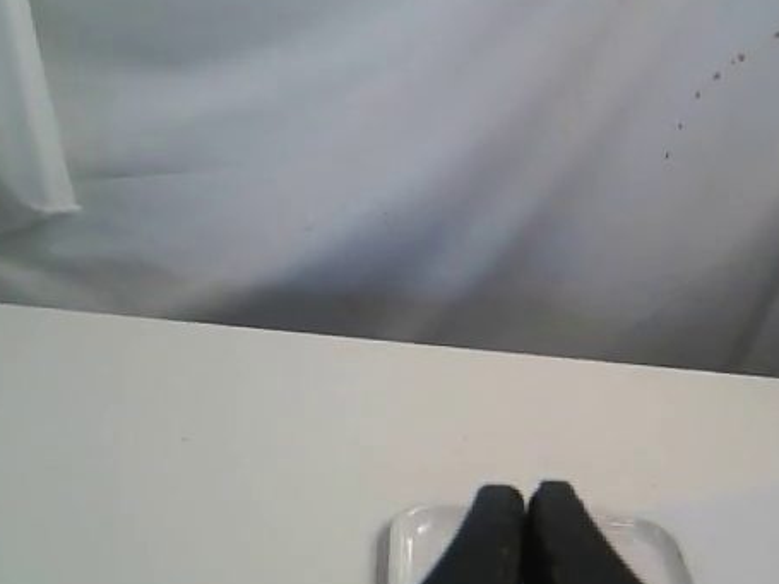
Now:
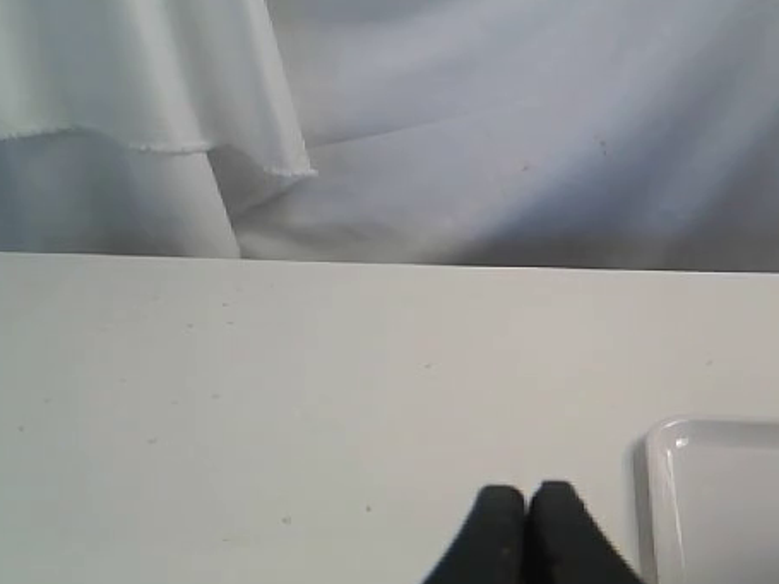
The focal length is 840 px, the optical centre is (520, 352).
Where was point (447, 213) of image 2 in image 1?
[223, 260]
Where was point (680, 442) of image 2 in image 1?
[422, 529]
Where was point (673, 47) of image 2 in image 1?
[453, 134]
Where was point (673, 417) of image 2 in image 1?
[417, 504]
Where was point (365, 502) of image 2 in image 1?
out of view
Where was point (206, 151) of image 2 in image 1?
out of view
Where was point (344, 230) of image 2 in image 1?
[109, 266]
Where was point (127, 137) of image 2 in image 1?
out of view
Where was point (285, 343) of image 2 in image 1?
[29, 407]
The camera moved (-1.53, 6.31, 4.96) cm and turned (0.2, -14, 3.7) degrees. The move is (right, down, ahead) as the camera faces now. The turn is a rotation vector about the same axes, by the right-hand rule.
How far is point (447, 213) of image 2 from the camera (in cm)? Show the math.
Same point in image 1: (223, 260)
Lens distortion: small
Without the rotation = (223, 260) rotated by (-0.2, 14, -3.7) degrees = (435, 280)
Disparity in y = 280 - 213 = 67 px
Pixels from centre = 280 - 352 = -72 px
Depth = (focal length · move down - pixels from centre · move ahead) / disparity = (840 · 6.31 - (-72) · 4.96) / 67 = (5300.4 - (-357.12)) / 67 = 5657.52 / 67 = 84.4 cm
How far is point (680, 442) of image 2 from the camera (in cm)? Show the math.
Same point in image 1: (422, 529)
Lens distortion: small
Without the rotation = (422, 529) rotated by (-0.2, 14, -3.7) degrees = (640, 532)
Disparity in y = 532 - 442 = 90 px
Pixels from centre = 532 - 352 = 180 px
Depth = (focal length · move down - pixels from centre · move ahead) / disparity = (840 · 6.31 - 180 · 4.96) / 90 = (5300.4 - 892.8) / 90 = 4407.6 / 90 = 49.0 cm
